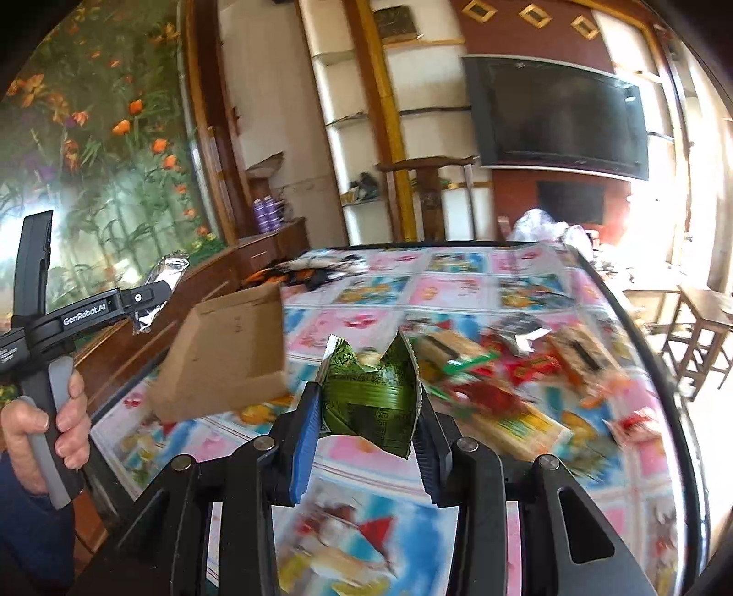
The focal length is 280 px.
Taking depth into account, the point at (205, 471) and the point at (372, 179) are 1753 mm apart.
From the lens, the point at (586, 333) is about 269 mm away.
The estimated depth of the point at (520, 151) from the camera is 1157 mm.
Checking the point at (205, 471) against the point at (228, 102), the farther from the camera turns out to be the point at (228, 102).
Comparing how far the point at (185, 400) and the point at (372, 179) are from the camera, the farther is the point at (372, 179).
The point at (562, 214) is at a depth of 1326 mm.
